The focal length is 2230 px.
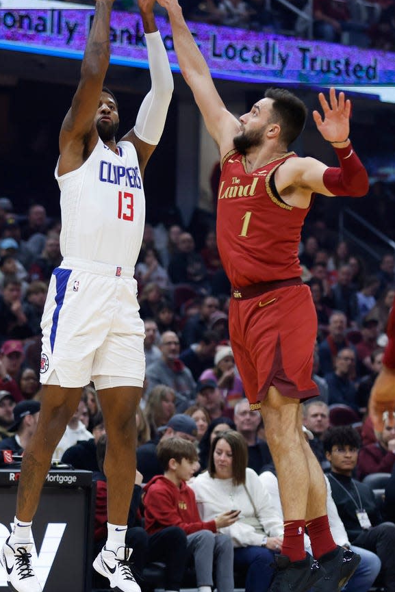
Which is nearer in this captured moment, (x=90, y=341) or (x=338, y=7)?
(x=90, y=341)

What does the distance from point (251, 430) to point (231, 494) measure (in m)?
2.20

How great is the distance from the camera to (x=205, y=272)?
3493 centimetres

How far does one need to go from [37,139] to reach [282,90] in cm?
3042

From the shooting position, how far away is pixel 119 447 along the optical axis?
38.8 ft

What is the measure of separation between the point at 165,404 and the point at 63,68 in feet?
62.5

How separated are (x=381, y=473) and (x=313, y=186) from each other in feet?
33.8

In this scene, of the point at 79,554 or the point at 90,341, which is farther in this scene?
the point at 79,554

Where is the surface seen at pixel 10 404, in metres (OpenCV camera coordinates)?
(-1.63, 0.94, 19.44)

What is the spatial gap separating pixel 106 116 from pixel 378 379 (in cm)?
506

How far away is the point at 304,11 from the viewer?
40.1m

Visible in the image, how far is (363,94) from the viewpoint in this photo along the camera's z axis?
3967cm

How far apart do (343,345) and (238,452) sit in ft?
40.4

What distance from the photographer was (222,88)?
40.8 metres

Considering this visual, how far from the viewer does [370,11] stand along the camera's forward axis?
4310 cm

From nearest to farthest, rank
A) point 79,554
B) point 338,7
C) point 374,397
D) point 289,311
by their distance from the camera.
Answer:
point 374,397
point 289,311
point 79,554
point 338,7

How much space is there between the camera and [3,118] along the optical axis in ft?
137

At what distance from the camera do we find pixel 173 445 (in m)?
17.3

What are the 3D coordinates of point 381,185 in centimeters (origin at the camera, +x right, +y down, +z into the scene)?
(367, -220, 4448)

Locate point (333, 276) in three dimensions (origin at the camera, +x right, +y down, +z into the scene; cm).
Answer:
(223, -32, 3676)

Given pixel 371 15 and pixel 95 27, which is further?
pixel 371 15

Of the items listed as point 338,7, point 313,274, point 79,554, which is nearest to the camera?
point 79,554

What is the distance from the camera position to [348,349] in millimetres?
27841
